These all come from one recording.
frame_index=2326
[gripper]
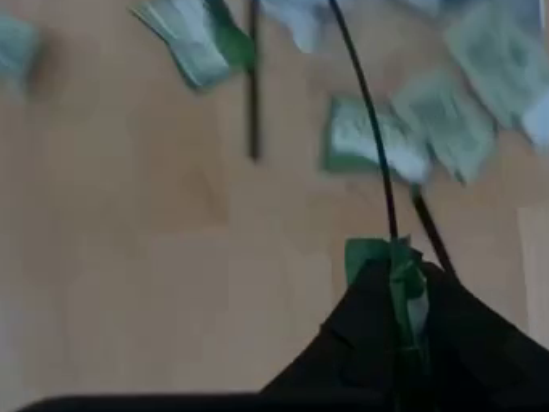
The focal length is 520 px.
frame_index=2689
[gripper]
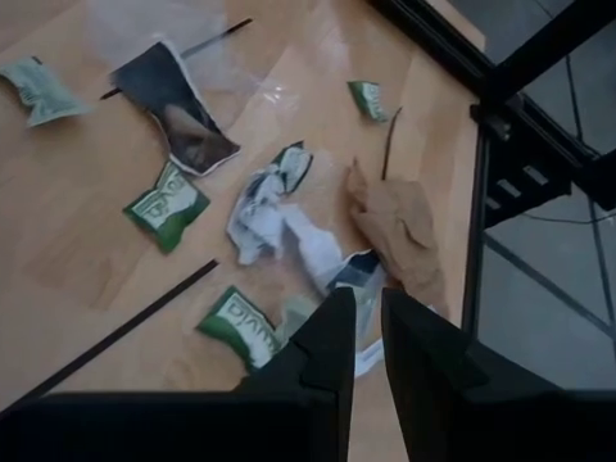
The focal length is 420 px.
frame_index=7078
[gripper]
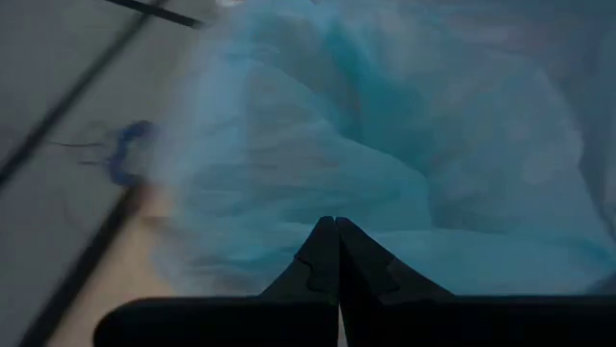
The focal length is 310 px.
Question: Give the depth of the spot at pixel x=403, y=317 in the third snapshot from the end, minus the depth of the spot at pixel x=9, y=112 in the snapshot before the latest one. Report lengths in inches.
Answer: -6.3 inches

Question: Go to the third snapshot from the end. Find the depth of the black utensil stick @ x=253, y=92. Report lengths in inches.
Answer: Roughly 9.2 inches

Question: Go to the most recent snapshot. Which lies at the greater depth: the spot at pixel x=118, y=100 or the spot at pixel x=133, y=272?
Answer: The spot at pixel x=118, y=100

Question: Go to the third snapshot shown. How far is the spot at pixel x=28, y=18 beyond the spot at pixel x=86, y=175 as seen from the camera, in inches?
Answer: Roughly 14.0 inches

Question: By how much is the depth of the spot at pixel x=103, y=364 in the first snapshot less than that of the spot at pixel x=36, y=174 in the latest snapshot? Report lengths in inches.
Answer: 39.0 inches

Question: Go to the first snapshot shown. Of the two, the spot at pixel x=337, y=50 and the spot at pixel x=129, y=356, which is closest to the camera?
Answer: The spot at pixel x=337, y=50

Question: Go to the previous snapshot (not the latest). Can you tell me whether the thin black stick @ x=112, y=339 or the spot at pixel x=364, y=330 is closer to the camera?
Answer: The thin black stick @ x=112, y=339

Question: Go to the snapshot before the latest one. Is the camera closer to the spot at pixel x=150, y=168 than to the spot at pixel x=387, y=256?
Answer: Yes

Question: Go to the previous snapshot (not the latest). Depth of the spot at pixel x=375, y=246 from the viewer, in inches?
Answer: Roughly 12.6 inches

